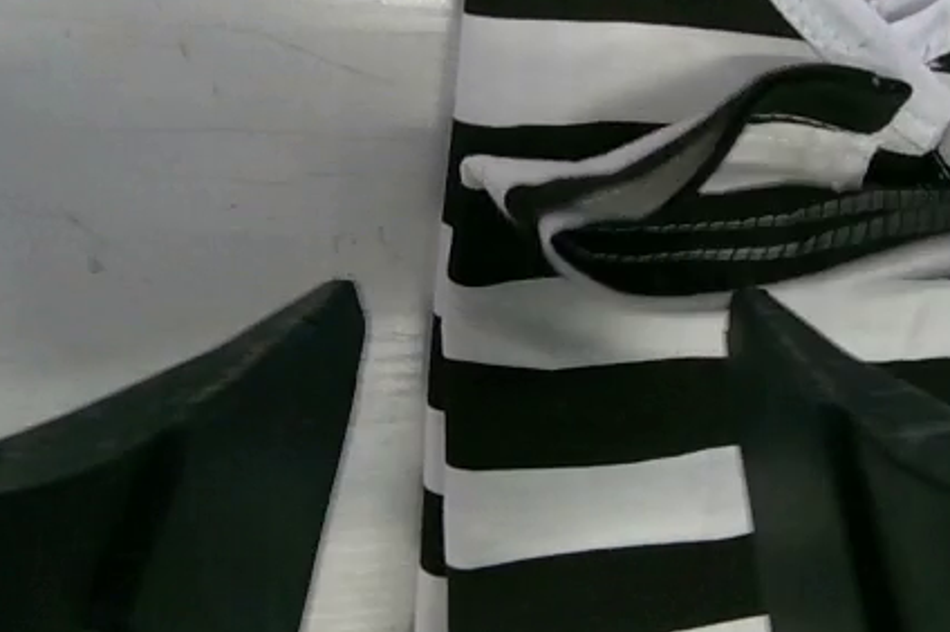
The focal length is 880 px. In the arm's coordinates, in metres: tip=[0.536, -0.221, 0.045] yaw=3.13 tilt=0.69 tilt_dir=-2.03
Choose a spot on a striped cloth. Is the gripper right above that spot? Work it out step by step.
Striped cloth: at (585, 603)
Going straight down, the gripper lands at: (519, 281)
Offset right in the image ≈ 0.012 m
Offset up in the image ≈ -0.071 m
Image right, in the arm's axes = (cos(yaw), sin(yaw)) = (cos(3.13), sin(3.13)) = (-1.000, 0.012)
Image up, in the arm's axes = (-sin(yaw), cos(yaw)) = (-0.012, -1.000)
Move = offset right · image right + offset up · image up = 0.012 · (-1.000, 0.012) + (-0.071) · (-0.012, -1.000) = (-0.011, 0.071) m
Goal = tip + move = (0.536, -0.221) + (-0.011, 0.071) = (0.525, -0.150) m
Distance to move = √((-0.011)² + 0.071²) = 0.072 m
Lined up (within 0.02 m)? 0.072 ≥ 0.02, so no
